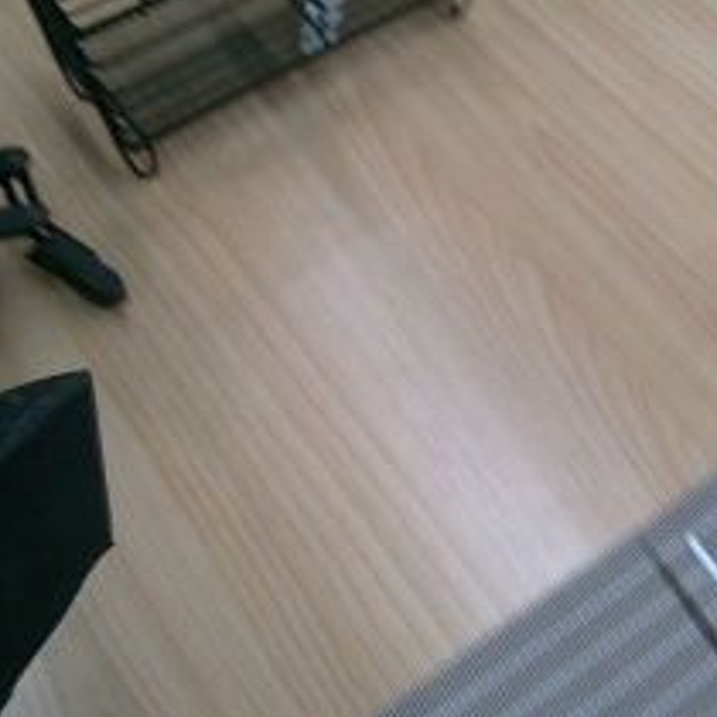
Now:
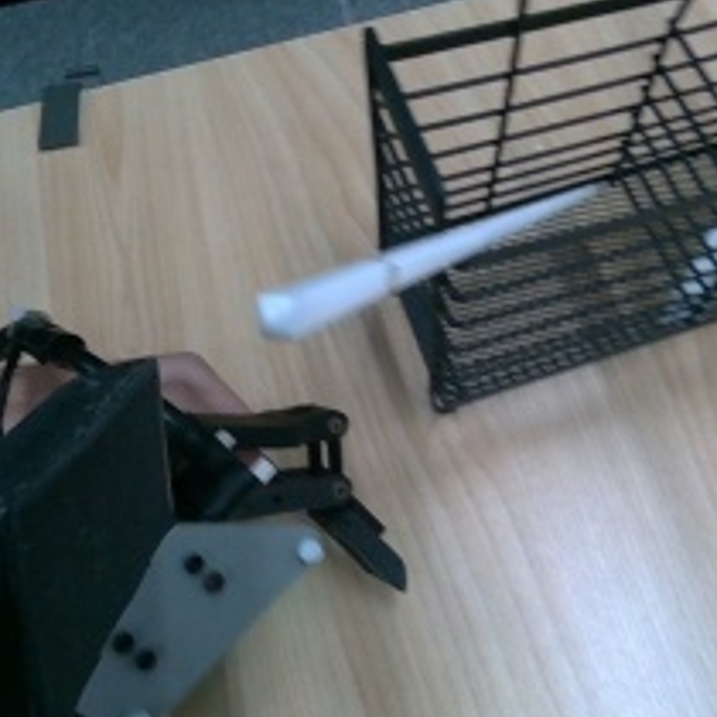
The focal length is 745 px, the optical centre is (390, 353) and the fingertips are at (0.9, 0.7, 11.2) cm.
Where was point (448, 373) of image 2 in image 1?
[124, 121]
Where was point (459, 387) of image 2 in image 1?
[143, 136]
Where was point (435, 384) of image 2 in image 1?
[118, 140]
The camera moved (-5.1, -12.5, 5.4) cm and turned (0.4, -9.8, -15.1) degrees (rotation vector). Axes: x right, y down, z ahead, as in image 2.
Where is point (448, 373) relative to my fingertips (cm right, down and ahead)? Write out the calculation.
In image 1: (124, 121)
Lens distortion: small
Without the rotation = (124, 121) rotated by (-0.4, 9.8, 15.1) degrees = (325, 93)
Shift in y = 93 - 373 = -280 px
Pixels from centre = 93 - 353 = -260 px
Depth = (focal length × move down - pixels from centre × move ahead) / shift = (745 × (-12.5) - (-260) × 5.4) / (-280) = (-9312.5 - (-1404)) / (-280) = -7908.5 / (-280) = 28.2 cm
Right of the camera = (x - centre x) × depth / focal length = (448 - 390) × 28.2 / 745 = 2.2 cm
Down from the camera = (y - centre y) × depth / focal length = (373 - 353) × 28.2 / 745 = 0.8 cm
Offset = (right, down, depth) - fingertips = (2.2, 0.8, 28.2) - (0.9, 0.7, 11.2) = (1.3, 0.1, 17.0) cm
Between the fingers? no
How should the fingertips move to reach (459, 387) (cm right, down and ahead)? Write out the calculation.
In image 1: (143, 136)
Lens distortion: small
Without the rotation = (143, 136) rotated by (-0.4, 9.8, 15.1) degrees = (338, 110)
Shift in y = 110 - 387 = -277 px
Pixels from centre = 110 - 353 = -243 px
Depth = (focal length × move down - pixels from centre × move ahead) / shift = (745 × (-12.5) - (-243) × 5.4) / (-277) = (-9312.5 - (-1312.2)) / (-277) = -8000.3 / (-277) = 28.9 cm
Right of the camera = (x - centre x) × depth / focal length = (459 - 390) × 28.9 / 745 = 2.7 cm
Down from the camera = (y - centre y) × depth / focal length = (387 - 353) × 28.9 / 745 = 1.3 cm
Offset = (right, down, depth) - fingertips = (2.7, 1.3, 28.9) - (0.9, 0.7, 11.2) = (1.8, 0.6, 17.7) cm
Between the fingers? no
